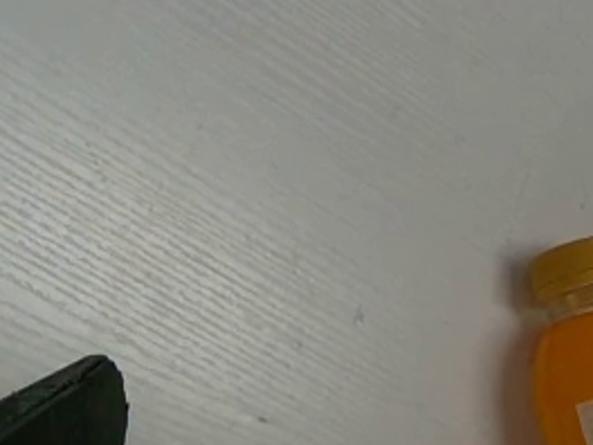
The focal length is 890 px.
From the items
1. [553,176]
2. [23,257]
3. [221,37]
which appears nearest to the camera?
[23,257]

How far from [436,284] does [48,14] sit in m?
0.17

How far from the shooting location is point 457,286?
34.1 cm

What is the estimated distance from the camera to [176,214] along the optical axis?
30.0cm

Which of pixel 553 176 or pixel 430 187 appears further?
pixel 553 176

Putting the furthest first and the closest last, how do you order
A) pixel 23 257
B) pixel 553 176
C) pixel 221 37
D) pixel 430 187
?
pixel 553 176
pixel 430 187
pixel 221 37
pixel 23 257

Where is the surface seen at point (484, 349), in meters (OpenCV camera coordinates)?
(0.075, 0.050, 0.343)

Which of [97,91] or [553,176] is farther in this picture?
[553,176]

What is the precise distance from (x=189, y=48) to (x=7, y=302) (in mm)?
103

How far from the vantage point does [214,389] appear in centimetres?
29.8

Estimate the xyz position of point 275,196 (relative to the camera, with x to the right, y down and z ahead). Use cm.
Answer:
(-0.7, -0.9, 31.5)

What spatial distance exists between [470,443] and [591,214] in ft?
0.38

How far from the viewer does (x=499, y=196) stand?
1.164 ft

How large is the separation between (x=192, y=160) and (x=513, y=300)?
0.14 metres

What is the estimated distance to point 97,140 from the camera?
0.29 meters

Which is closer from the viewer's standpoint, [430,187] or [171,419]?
[171,419]

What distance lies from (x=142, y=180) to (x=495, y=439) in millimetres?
168

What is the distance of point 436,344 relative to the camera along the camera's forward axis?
13.18 inches

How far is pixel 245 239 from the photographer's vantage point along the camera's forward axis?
30.9 centimetres

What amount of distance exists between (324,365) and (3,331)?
4.23 inches

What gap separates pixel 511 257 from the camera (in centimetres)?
35.4

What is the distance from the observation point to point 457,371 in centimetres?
33.7

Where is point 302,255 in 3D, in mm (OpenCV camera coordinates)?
(3, 12, 317)
